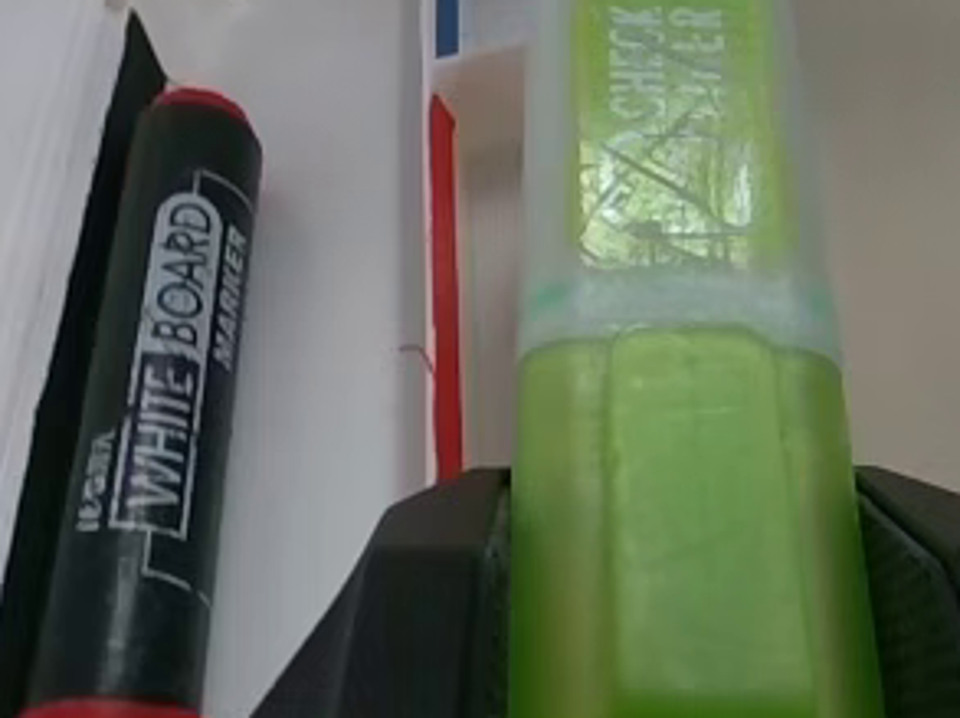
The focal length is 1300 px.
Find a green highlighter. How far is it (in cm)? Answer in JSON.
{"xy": [696, 680], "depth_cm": 8.5}
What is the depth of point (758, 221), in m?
0.111
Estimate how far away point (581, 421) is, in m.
0.099
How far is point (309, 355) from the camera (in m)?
0.167
